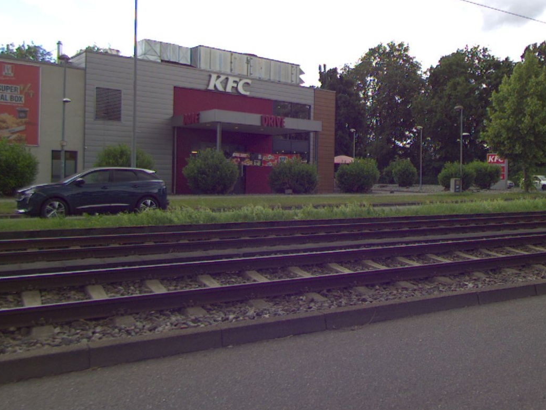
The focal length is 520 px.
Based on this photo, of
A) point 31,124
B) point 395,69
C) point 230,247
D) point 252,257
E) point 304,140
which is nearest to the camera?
point 252,257

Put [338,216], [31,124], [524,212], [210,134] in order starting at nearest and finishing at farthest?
1. [338,216]
2. [524,212]
3. [31,124]
4. [210,134]

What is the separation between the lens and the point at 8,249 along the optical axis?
890cm

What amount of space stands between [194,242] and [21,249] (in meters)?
2.84

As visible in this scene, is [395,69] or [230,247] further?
[395,69]

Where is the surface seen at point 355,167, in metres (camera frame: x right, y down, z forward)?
(5.16, -2.29, 32.06)

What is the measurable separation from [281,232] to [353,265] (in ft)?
13.1

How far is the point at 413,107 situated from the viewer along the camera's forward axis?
68278mm

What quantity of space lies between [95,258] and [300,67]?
118 ft

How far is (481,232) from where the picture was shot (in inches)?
416

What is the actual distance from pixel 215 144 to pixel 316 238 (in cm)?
1948

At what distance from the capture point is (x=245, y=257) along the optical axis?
720 cm

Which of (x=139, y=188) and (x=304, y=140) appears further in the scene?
(x=304, y=140)

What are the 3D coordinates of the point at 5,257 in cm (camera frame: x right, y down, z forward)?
(-379, 71, 765)

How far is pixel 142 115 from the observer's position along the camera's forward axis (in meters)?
31.4

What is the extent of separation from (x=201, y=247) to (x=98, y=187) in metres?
8.08

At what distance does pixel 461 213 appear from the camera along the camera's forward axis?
15.3 metres

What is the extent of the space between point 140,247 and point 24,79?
2296cm

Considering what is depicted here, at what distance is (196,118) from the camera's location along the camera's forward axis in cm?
3004

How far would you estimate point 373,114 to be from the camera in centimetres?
7579

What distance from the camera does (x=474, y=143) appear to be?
64.4 m

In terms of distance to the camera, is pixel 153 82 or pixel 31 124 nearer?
pixel 31 124

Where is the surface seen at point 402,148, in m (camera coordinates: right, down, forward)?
(18.79, -7.82, 73.89)
